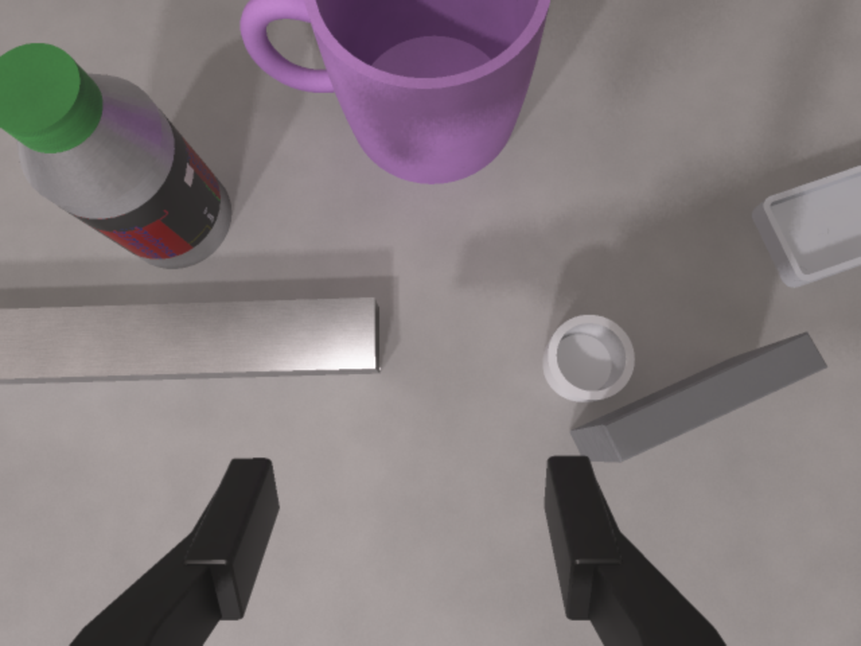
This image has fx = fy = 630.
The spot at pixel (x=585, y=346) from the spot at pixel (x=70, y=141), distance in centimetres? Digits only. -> 20.3
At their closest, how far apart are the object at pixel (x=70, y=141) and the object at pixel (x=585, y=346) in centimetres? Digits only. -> 15.2
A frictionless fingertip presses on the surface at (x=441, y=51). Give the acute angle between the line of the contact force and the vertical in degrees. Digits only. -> 0
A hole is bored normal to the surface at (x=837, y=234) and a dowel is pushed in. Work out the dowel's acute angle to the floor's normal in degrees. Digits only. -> 0
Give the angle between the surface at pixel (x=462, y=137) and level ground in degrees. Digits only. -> 88
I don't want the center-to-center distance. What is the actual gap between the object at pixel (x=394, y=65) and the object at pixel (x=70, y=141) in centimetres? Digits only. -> 4.3
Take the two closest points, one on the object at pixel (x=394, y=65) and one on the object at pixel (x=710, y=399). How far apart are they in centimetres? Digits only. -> 11.9
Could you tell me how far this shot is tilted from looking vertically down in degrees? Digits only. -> 12
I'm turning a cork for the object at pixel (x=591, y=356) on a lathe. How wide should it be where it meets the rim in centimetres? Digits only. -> 2.7
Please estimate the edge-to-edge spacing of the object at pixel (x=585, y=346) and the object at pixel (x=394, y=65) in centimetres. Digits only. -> 8.0
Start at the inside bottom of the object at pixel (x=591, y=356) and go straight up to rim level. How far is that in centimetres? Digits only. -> 1.9
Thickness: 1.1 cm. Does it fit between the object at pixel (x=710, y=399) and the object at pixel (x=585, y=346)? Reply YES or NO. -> NO
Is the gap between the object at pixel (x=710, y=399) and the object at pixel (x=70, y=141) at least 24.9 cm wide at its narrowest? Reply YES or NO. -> NO
